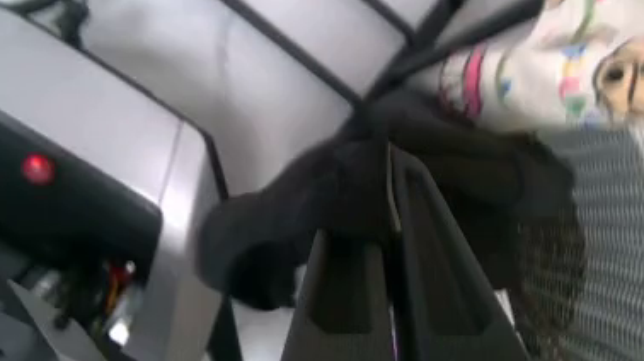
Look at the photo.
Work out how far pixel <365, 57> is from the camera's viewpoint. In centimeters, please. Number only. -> 85.1
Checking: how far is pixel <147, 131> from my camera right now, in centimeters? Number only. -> 57.0
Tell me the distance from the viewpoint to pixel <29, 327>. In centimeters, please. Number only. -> 34.3
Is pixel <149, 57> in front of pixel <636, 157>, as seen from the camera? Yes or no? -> No.
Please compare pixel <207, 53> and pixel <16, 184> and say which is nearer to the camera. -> pixel <16, 184>
